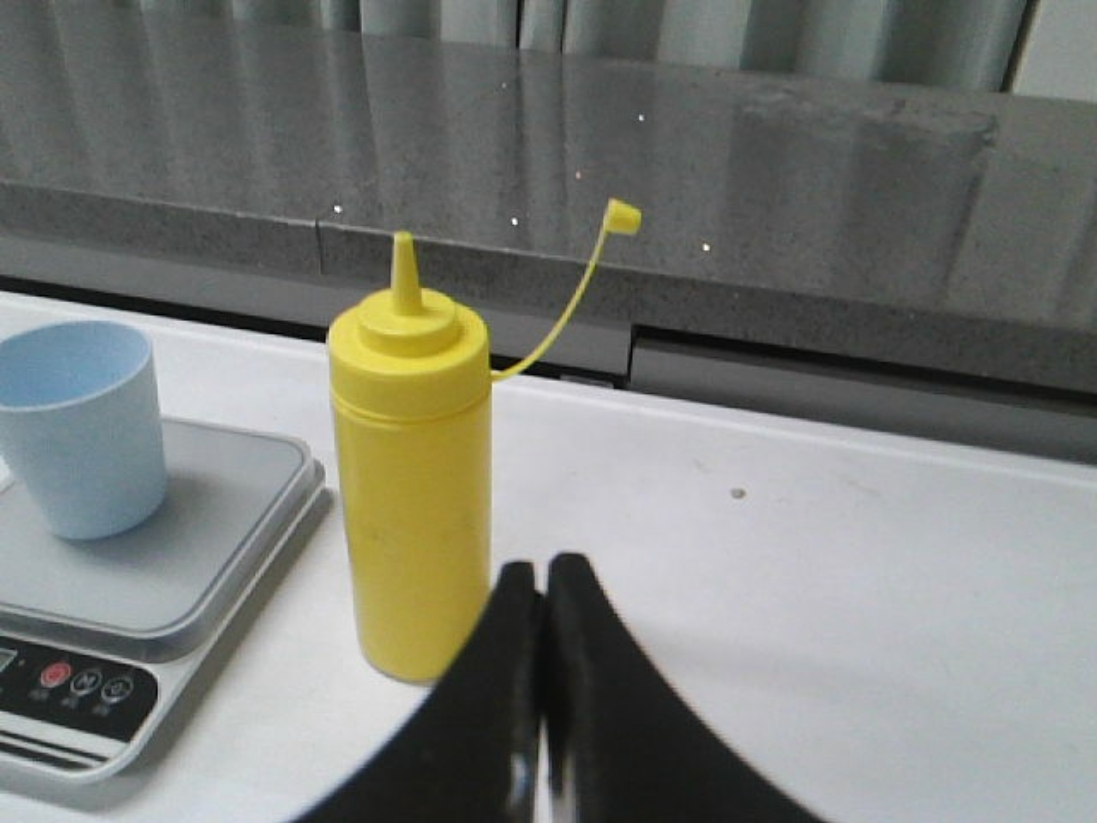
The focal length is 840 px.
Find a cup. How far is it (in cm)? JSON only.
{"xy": [77, 431], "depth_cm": 35.5}
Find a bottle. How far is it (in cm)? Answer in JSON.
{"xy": [413, 482], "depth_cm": 32.8}
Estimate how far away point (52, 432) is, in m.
0.35
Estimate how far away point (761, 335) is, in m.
0.54
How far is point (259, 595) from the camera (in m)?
0.42
